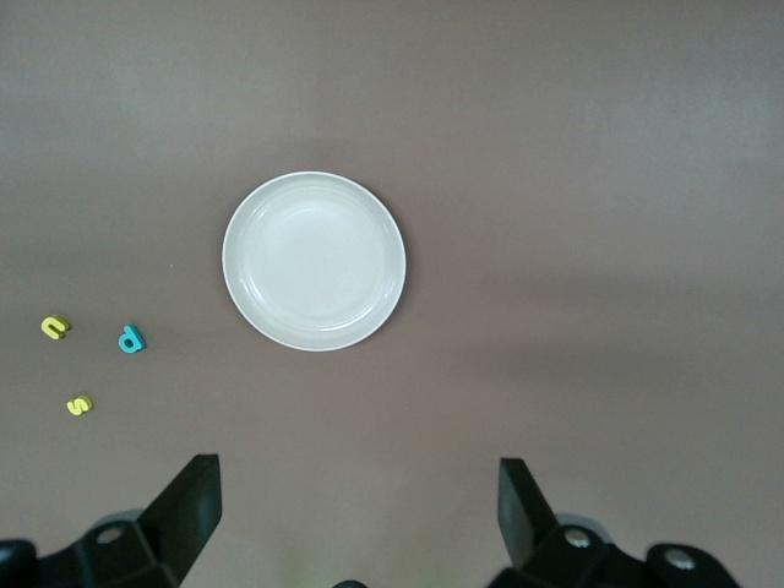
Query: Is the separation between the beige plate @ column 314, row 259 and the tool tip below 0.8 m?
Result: Yes.
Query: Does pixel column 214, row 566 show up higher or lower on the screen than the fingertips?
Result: Lower.
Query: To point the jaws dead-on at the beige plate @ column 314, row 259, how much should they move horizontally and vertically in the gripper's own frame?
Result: 0.077 m left / 0.058 m up.
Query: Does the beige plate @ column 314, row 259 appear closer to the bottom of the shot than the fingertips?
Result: No.
